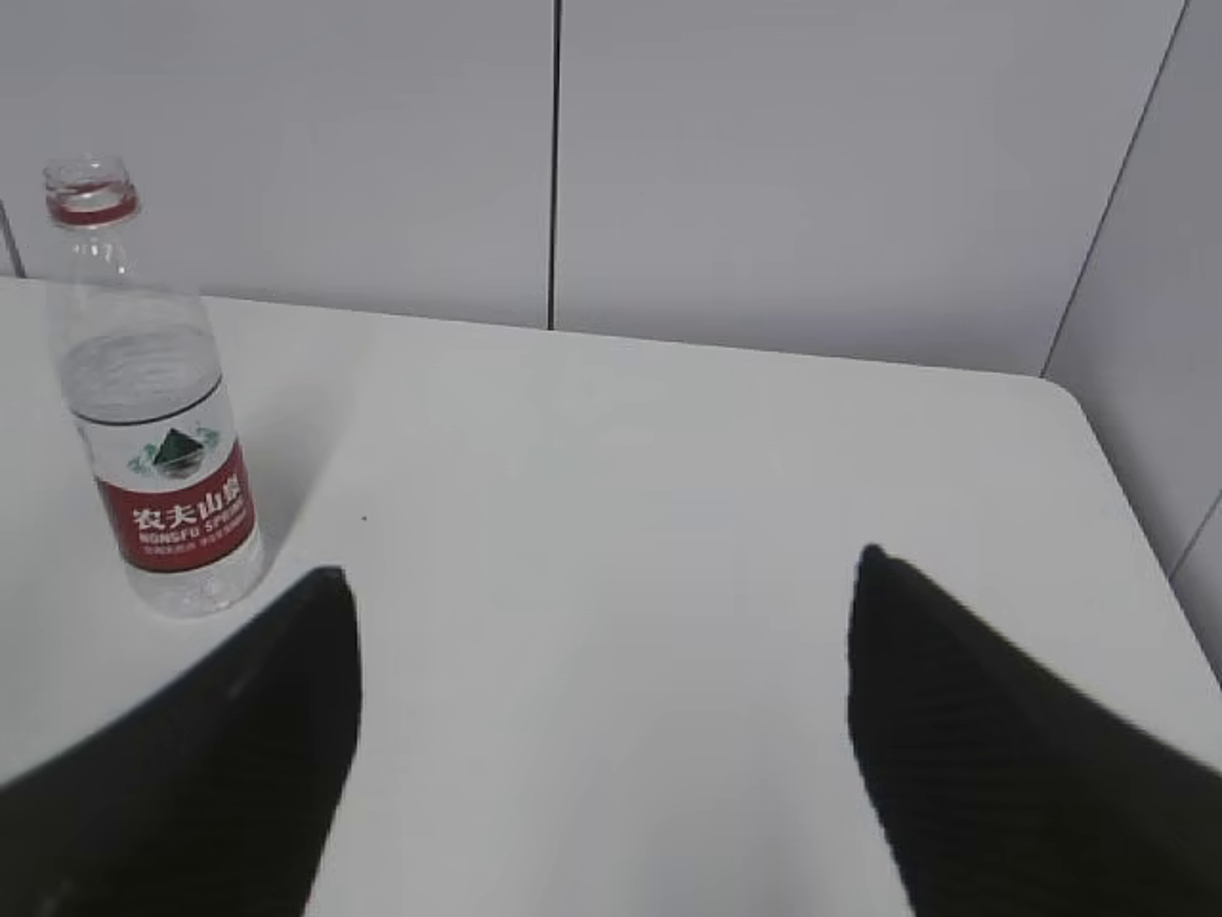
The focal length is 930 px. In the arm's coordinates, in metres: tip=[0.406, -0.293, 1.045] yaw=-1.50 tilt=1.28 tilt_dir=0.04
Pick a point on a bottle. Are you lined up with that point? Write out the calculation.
Bottle: pixel (155, 423)
Going straight down, the gripper lands: below the image
Offset right in the image ≈ -0.172 m
Offset up in the image ≈ 0.236 m
Image right, in the arm's axes = (cos(yaw), sin(yaw)) = (cos(-1.50), sin(-1.50)) = (0.071, -0.997)
Image up, in the arm's axes = (-sin(yaw), cos(yaw)) = (0.997, 0.071)
Move = offset right × image right + offset up × image up = -0.172 × (0.071, -0.997) + 0.236 × (0.997, 0.071) = (0.223, 0.188) m
Goal = tip + move = (0.406, -0.293) + (0.223, 0.188) = (0.629, -0.105) m
Length of the move = √(0.223² + 0.188²) = 0.292 m
Lined up (within 0.02 m)? 0.292 ≥ 0.02, so no
